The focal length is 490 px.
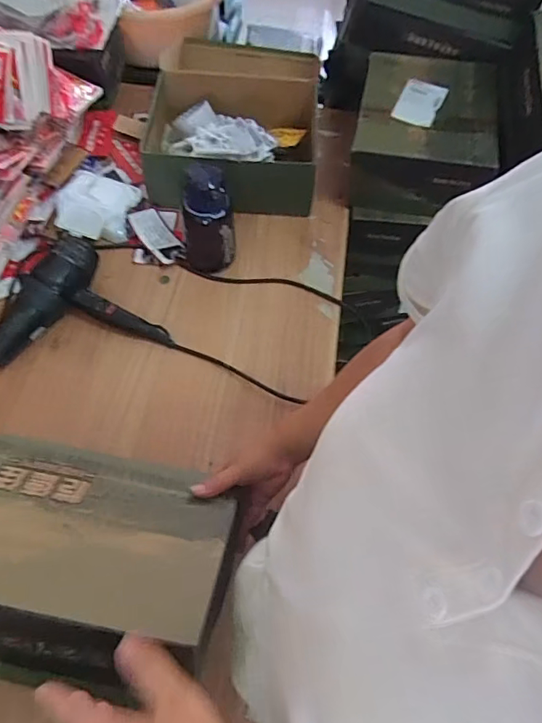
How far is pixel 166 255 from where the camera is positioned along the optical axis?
3.007 ft

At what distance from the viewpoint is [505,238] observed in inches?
9.51

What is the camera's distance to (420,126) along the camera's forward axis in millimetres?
910

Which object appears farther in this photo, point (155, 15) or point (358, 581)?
point (155, 15)

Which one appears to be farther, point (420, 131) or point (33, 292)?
point (420, 131)

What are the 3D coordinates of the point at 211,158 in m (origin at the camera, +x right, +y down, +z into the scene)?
(-0.108, -0.367, 0.879)

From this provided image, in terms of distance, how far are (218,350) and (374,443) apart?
0.573m

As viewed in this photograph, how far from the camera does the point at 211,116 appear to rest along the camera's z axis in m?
0.970

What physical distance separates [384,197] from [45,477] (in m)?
0.752

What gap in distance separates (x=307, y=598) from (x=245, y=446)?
0.450 m

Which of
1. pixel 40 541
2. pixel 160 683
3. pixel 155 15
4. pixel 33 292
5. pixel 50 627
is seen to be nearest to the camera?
pixel 160 683

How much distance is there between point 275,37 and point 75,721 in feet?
8.049

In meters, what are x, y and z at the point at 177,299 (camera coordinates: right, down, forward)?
(-0.165, -0.109, 0.855)

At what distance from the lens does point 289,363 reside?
0.806 metres

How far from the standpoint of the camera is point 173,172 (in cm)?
89.3

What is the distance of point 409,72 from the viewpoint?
39.12 inches

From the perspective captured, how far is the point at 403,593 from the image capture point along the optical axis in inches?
8.21

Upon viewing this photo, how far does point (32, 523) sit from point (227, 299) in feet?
1.576

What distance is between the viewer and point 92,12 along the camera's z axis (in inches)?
40.69

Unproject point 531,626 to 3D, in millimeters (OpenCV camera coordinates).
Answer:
(88, 89, 167)

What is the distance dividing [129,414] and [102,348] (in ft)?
0.444

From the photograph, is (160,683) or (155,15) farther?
(155,15)

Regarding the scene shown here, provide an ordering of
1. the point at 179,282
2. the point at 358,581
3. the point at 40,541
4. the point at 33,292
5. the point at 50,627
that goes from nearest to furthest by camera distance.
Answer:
the point at 358,581 < the point at 50,627 < the point at 40,541 < the point at 33,292 < the point at 179,282
